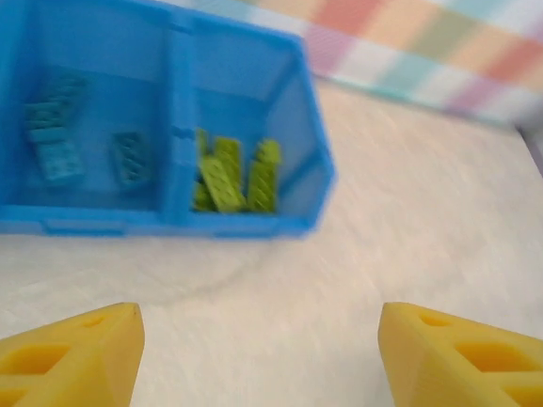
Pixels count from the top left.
If the light blue legos seen at (57, 135) were packed so it is in the same image column as the lime green legos seen at (231, 177), would that mean pushing it left?
=> no
Would pulling the light blue legos seen at (57, 135) toward the lime green legos seen at (231, 177) mean dragging it to the left in the image?
=> no
